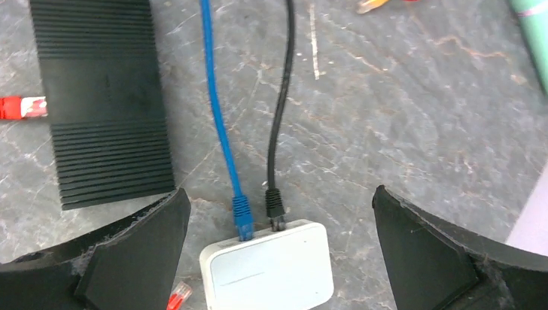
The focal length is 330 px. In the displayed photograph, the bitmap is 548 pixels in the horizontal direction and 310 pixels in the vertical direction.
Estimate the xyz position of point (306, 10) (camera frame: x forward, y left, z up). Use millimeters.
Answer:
(298, -30, 132)

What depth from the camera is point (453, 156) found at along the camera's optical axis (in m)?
0.384

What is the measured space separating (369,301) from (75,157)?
0.289 metres

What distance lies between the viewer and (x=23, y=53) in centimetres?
20.8

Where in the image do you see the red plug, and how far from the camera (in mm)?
[9,107], 191 mm

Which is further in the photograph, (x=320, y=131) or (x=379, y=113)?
(x=379, y=113)

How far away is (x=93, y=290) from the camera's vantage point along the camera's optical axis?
74 mm

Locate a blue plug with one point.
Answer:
(242, 210)

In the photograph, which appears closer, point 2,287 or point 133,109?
point 2,287

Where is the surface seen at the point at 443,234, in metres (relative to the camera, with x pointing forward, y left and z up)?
(0.091, -0.049, -0.023)

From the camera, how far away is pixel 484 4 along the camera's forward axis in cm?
41.7

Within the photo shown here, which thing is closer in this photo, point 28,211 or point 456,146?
point 28,211

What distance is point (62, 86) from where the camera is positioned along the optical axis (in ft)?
0.633

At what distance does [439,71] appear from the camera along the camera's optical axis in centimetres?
37.6

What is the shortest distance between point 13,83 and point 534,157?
0.605 m

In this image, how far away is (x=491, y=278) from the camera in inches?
2.59

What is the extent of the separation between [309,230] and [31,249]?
0.191 meters

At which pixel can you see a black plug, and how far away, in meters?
(273, 202), 0.268 meters

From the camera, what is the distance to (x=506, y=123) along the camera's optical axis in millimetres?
434

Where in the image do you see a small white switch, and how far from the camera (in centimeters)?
(269, 279), 25.1 centimeters

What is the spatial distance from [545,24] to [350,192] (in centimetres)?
37.9
